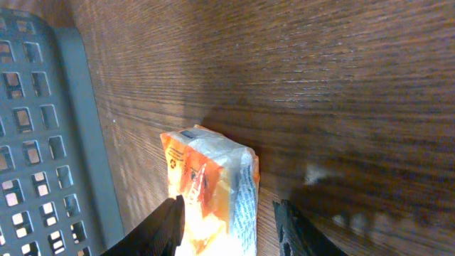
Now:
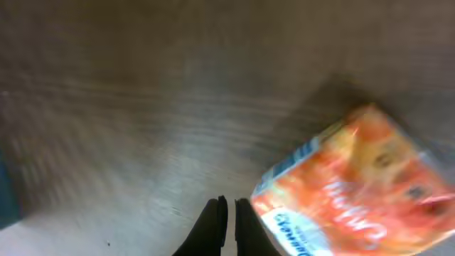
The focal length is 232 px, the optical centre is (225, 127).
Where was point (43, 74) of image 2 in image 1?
[142, 97]
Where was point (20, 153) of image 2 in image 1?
[125, 182]
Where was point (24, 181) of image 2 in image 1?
[129, 211]
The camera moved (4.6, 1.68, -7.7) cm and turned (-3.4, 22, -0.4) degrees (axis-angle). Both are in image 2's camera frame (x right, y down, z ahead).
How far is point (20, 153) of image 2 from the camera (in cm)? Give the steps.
In image 1: (125, 182)
Lens distortion: small
Corrected for the turn = (125, 182) rotated by (3.4, -22, 0.4) degrees = (-7, 181)
Disparity in y = 181 − 153 = 28 px
Pixels from centre = 181 − 127 = 54 px
Depth = (focal length × move down − pixels from centre × move ahead) ÷ disparity = (232 × 1.68 − 54 × (-7.7)) ÷ 28 = (389.76 − (-415.8)) ÷ 28 = 805.56 ÷ 28 = 28.8 cm
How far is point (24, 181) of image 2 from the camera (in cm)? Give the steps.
In image 1: (129, 211)
Lens distortion: small
Corrected for the turn = (129, 211) rotated by (3.4, -22, 0.4) degrees = (1, 216)
Disparity in y = 216 − 181 = 35 px
Pixels from centre = 216 − 127 = 89 px
Depth = (focal length × move down − pixels from centre × move ahead) ÷ disparity = (232 × 1.68 − 89 × (-7.7)) ÷ 35 = (389.76 − (-685.3)) ÷ 35 = 1075.06 ÷ 35 = 30.7 cm
